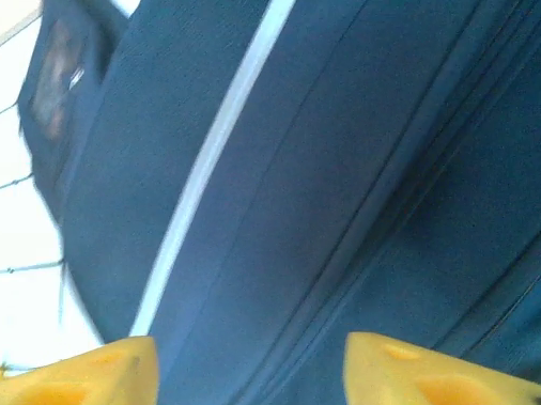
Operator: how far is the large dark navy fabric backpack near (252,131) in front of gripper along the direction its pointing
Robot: Approximately 6.7 centimeters
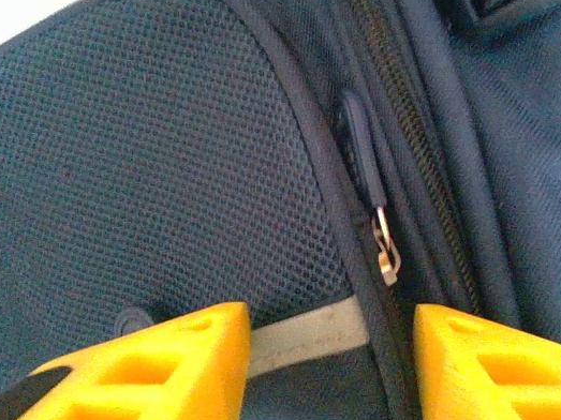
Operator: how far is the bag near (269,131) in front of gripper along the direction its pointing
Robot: Approximately 2.0 centimeters
